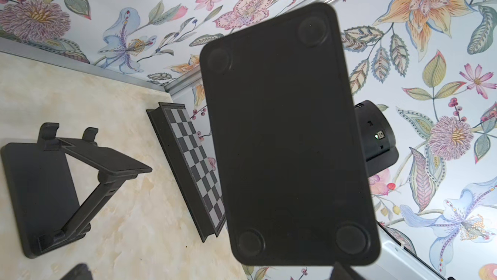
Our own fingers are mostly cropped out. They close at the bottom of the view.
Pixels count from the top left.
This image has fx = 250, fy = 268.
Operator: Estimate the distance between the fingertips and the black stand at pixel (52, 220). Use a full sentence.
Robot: The black stand at pixel (52, 220) lies roughly 254 millimeters from the fingertips.
